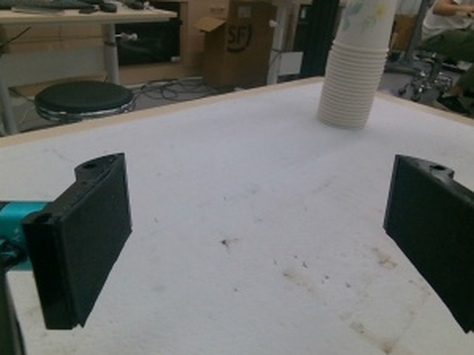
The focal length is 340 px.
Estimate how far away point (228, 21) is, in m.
2.423
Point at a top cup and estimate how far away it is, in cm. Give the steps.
Position in the image: (368, 16)
Edges: (347, 7), (391, 17)
Size in the image = sqrt((391 - 347)^2 + (17 - 7)^2) = 45 px
Physical size ≈ 5.4 cm
Distance from the camera = focal length * physical size / size in the image = 340 * 5.4 / 45 = 40.8 cm
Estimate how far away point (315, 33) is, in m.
1.543
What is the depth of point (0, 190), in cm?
28.5
